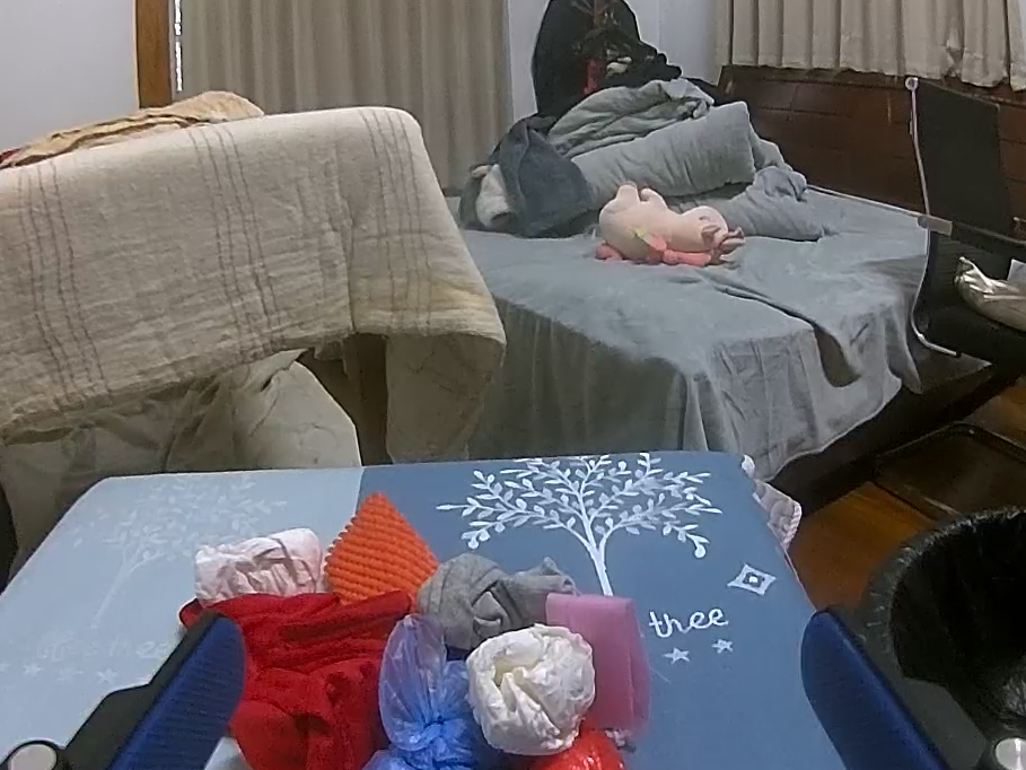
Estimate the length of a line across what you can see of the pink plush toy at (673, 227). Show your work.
Physical span ≈ 30.3 cm
Edges: (598, 219), (741, 235)
Span in pixels = √((741 − 598)² + (235 − 219)²) = 144 px
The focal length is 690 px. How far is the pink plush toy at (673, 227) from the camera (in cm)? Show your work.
Depth = focal length × physical span ÷ span in pixels = 690 × 30.3 ÷ 144 = 145.2 cm
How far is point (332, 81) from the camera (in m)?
2.452
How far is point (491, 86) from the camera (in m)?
2.856
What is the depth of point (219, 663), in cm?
10.0
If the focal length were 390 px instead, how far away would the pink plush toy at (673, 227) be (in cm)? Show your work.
Depth = focal length × physical span ÷ span in pixels = 390 × 30.3 ÷ 144 = 82.1 cm
